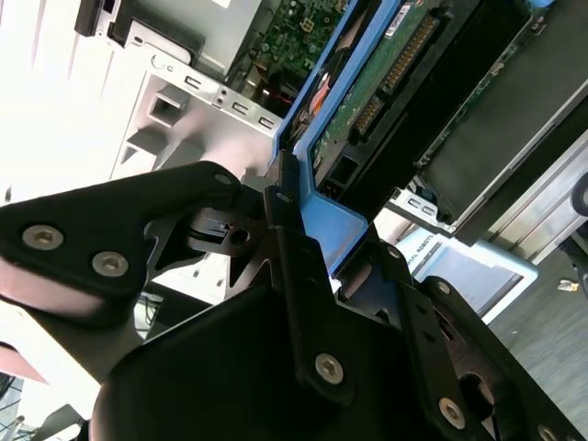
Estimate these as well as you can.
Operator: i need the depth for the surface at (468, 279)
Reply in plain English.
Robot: The camera depth at the surface at (468, 279) is 536 mm.
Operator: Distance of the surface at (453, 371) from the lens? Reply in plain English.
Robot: From the lens, the surface at (453, 371) is about 82 mm away.
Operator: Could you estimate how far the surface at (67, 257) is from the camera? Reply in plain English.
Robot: The depth of the surface at (67, 257) is 67 mm.
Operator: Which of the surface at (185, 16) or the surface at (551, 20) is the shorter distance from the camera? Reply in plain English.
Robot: Out of the surface at (185, 16) and the surface at (551, 20), closest to the camera is the surface at (185, 16).
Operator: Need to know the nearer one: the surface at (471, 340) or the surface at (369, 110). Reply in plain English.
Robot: Out of the surface at (471, 340) and the surface at (369, 110), closest to the camera is the surface at (471, 340).
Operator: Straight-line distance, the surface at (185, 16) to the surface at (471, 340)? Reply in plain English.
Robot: Straight-line distance, the surface at (185, 16) to the surface at (471, 340): 261 mm.
